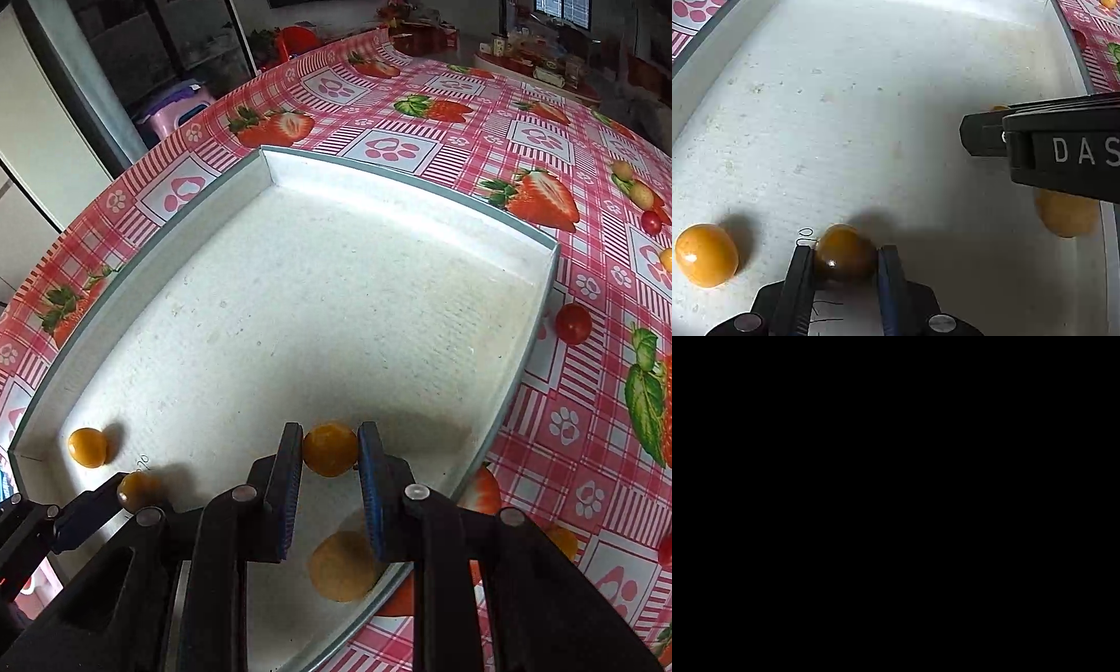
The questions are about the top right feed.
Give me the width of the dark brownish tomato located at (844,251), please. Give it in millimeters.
approximately 21 mm
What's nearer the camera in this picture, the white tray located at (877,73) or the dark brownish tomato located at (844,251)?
the dark brownish tomato
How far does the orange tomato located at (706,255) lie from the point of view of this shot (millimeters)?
approximately 111 mm
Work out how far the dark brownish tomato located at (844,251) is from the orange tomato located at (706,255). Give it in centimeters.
approximately 4.7 cm
